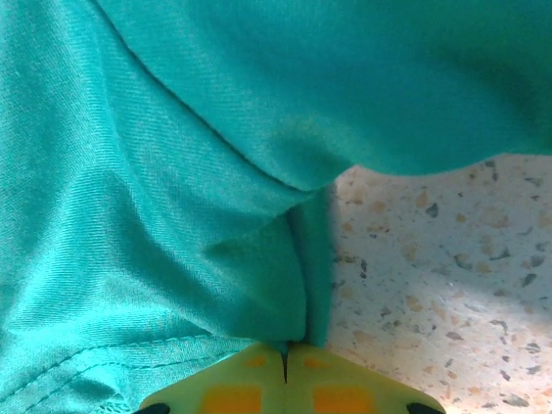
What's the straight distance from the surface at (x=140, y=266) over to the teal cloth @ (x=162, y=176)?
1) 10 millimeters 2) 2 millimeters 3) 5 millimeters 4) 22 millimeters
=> 4) 22 millimeters
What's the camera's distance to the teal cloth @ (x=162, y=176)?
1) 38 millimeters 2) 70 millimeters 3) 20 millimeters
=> 2) 70 millimeters
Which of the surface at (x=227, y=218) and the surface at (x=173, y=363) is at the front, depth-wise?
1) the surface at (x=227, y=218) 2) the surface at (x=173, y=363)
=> 1) the surface at (x=227, y=218)
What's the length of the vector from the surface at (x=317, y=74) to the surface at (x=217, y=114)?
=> 17 millimeters
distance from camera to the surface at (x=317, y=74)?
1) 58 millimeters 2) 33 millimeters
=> 1) 58 millimeters
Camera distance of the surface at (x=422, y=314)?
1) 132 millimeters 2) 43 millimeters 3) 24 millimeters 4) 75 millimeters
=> 4) 75 millimeters
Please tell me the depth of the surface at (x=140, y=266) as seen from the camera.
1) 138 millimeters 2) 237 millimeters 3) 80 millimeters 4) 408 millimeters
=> 3) 80 millimeters
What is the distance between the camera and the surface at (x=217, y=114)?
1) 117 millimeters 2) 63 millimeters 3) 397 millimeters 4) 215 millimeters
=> 2) 63 millimeters
